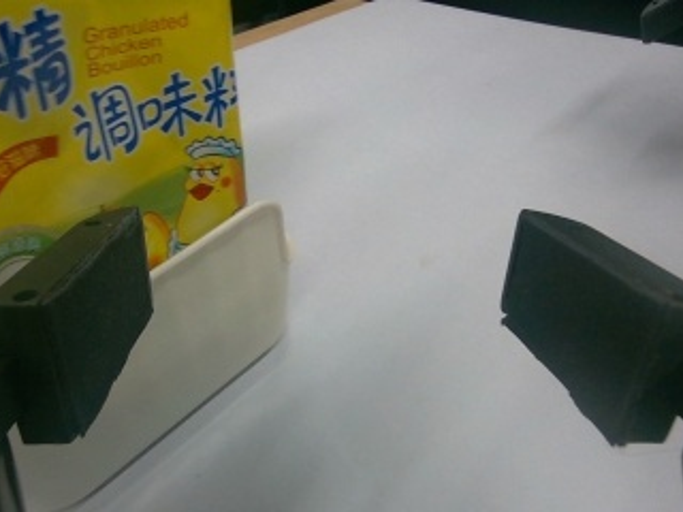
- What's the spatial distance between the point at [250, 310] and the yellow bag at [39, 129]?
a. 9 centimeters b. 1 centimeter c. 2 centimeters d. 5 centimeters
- a
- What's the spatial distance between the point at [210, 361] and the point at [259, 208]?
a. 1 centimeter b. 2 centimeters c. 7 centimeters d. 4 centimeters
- c
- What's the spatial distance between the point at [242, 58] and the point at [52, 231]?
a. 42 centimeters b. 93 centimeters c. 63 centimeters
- a
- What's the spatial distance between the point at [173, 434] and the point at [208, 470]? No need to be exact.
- 2 centimeters
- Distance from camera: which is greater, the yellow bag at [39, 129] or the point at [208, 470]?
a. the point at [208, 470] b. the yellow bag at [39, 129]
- a
